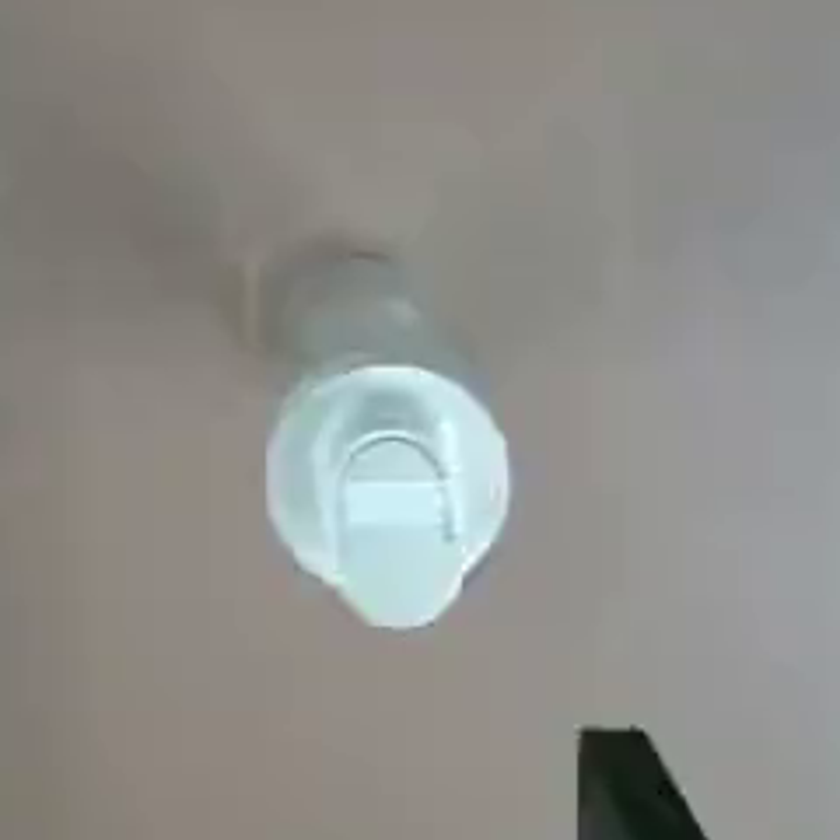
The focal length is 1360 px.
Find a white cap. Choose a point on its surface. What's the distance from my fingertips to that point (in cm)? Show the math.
Where the fingertips would meet: at (196, 743), depth ≈ 15.6 cm
White cap: at (386, 456), depth ≈ 30.6 cm
Ahead = object depth - fingertip depth = 30.6 - 15.6 = 15.0 cm
Right of the fingertips ≈ 3.5 cm
Down from the fingertips ≈ -1.2 cm
Straight-line distance = sqrt(ahead^2 + right^2 + down^2) = sqrt(15.0^2 + 3.5^2 + (-1.2)^2) = 15.4 cm
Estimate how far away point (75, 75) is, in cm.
54.1
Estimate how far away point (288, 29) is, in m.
0.535
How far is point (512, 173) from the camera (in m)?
0.540
